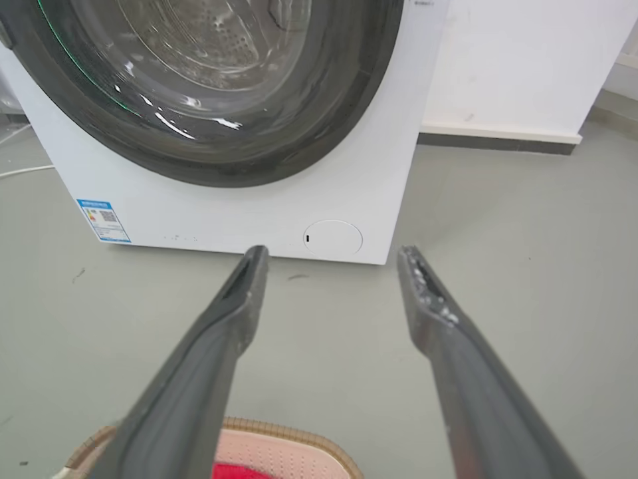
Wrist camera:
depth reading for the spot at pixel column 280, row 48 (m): 0.418
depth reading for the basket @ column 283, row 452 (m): 0.357
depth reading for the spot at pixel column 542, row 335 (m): 0.588
